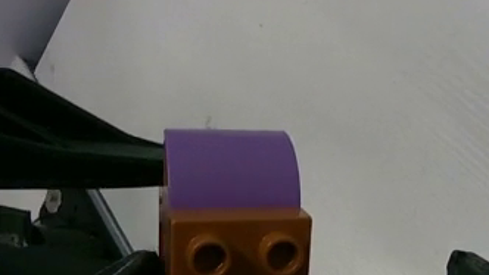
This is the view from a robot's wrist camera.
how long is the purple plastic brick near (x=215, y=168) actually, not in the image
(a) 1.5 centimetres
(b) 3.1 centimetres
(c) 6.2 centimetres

(b) 3.1 centimetres

